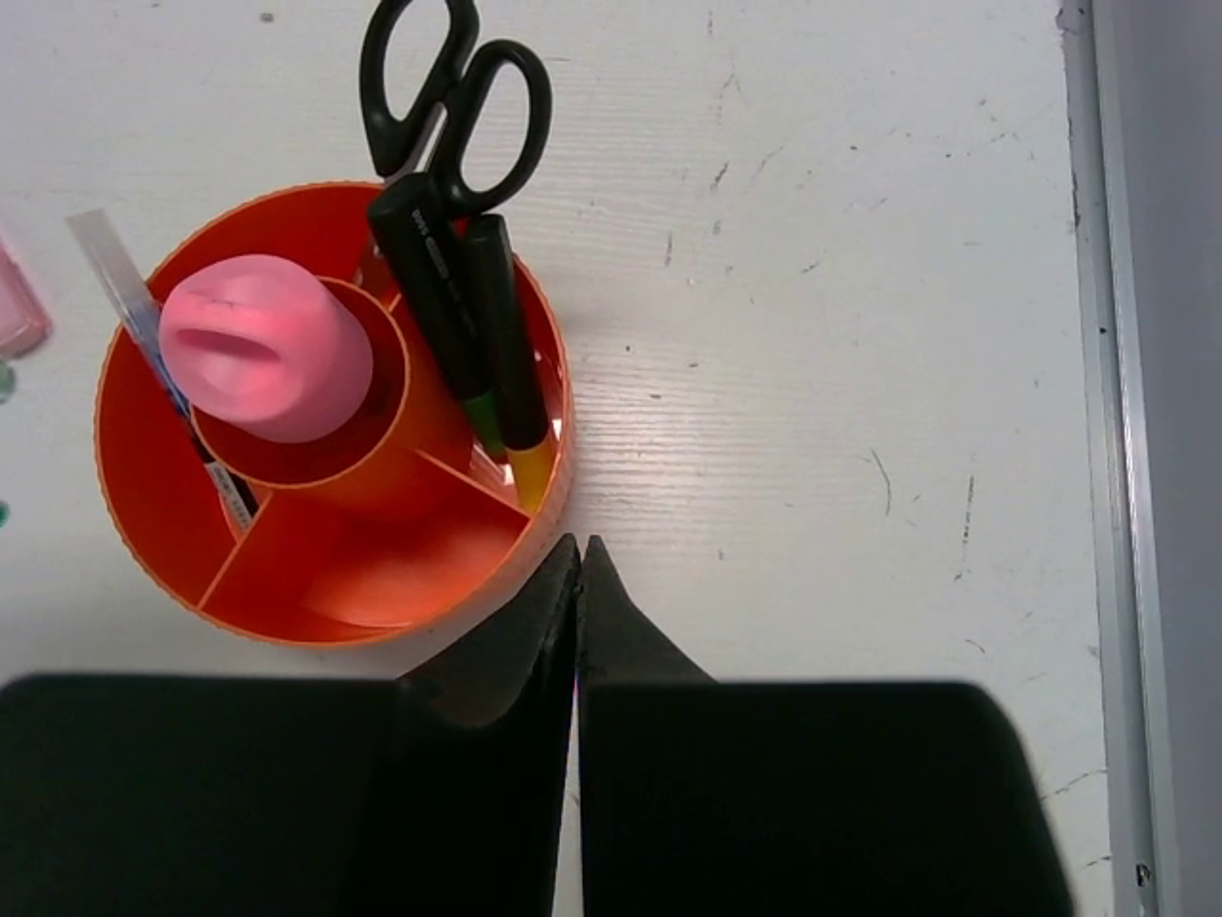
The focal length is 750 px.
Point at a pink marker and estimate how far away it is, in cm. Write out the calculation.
Position in the image: (264, 352)
Edge pixels: (191, 275), (337, 429)
Size in the image = sqrt((337 - 191)^2 + (429 - 275)^2) = 212 px
Real size: about 4.9 cm
Depth = focal length * real size / size in the image = 750 * 4.9 / 212 = 17.3 cm
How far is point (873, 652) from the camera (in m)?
0.31
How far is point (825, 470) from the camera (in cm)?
32.3
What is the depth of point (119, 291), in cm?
22.3
